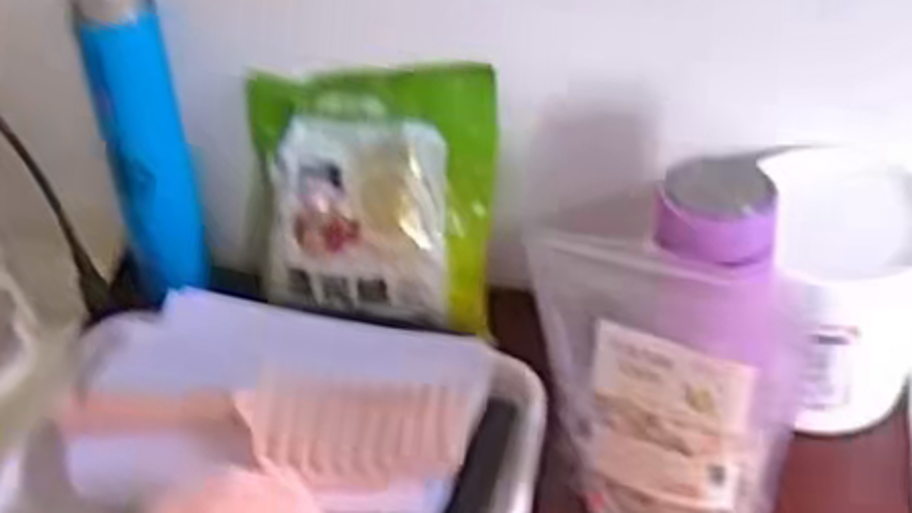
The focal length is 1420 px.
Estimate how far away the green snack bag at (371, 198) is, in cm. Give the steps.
Endpoints: (376, 68), (376, 320)
Real size ≈ 16.1 cm
Apparent size = 320 − 68 = 252 px
Distance from the camera = focal length × real size ÷ apparent size = 1420 × 16.1 ÷ 252 = 90.7 cm
